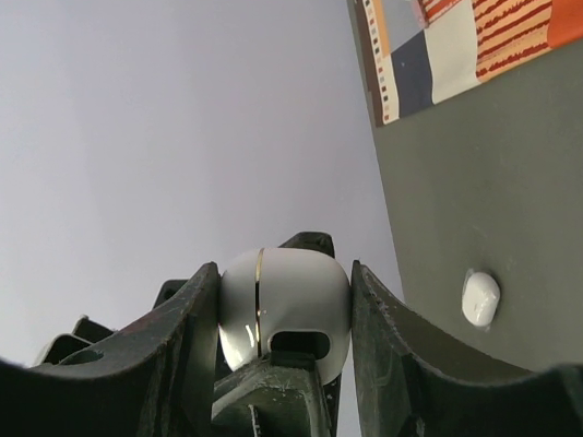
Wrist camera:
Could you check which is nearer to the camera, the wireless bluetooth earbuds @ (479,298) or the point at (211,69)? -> Should be the wireless bluetooth earbuds @ (479,298).
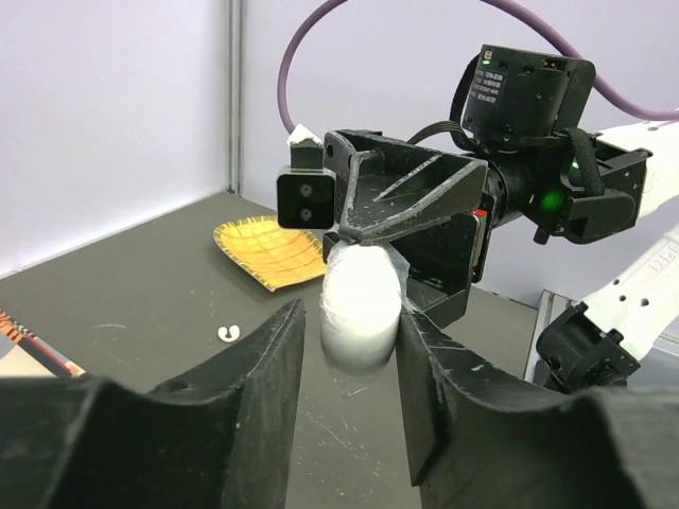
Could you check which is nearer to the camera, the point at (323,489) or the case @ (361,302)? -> Should be the case @ (361,302).
